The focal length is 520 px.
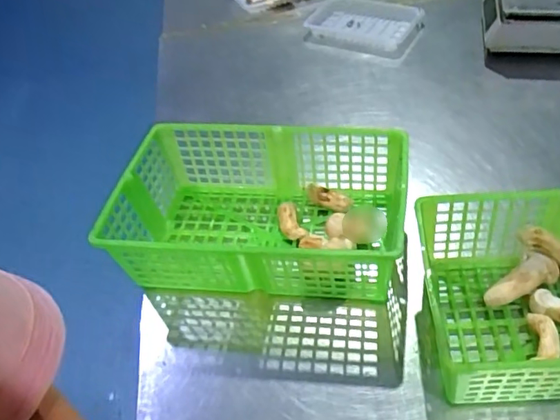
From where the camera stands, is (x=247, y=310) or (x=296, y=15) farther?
(x=296, y=15)

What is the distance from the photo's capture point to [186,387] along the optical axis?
558 mm

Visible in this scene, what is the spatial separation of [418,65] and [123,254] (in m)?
0.632

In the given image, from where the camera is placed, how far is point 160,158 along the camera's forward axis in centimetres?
71.5

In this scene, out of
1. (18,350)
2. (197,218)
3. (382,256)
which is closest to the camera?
(18,350)

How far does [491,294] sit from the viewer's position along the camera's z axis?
0.556m

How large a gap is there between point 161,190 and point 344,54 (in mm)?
471

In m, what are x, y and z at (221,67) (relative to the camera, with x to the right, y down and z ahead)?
(-0.102, -0.257, 0.969)

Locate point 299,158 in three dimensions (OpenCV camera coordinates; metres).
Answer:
(0.028, -0.069, 0.707)

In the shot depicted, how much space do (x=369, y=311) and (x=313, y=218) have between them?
16.8 centimetres

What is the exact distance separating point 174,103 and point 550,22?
68.6 centimetres

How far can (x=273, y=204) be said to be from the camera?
71.9cm

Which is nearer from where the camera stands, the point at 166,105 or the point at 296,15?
the point at 166,105

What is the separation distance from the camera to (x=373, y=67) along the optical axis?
3.084 ft

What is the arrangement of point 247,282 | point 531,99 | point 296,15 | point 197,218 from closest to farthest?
1. point 247,282
2. point 197,218
3. point 531,99
4. point 296,15

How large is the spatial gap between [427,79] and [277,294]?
510 millimetres

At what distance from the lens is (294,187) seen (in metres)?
0.736

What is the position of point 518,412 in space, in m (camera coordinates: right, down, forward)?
(0.237, 0.201, 0.488)

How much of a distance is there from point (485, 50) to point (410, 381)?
25.89 inches

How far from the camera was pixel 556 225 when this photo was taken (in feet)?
1.902

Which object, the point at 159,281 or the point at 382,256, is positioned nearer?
the point at 382,256

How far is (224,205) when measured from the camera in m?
0.734

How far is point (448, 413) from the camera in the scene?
1.635 ft
